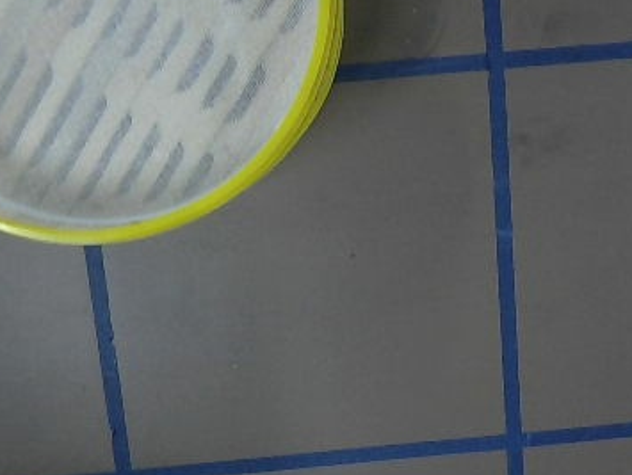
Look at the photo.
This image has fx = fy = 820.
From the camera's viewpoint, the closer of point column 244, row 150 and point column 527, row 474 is point column 244, row 150.
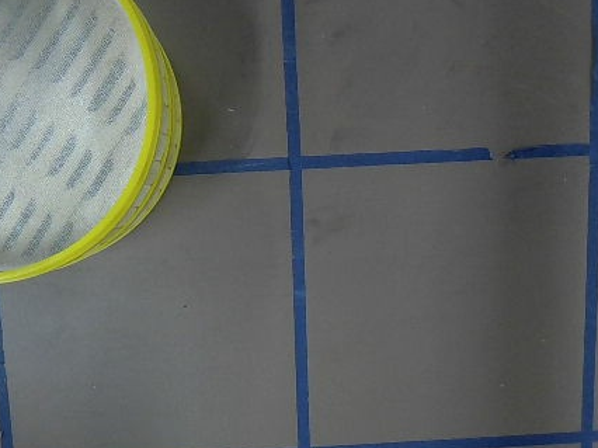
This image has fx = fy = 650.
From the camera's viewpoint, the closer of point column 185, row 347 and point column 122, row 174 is point column 122, row 174.
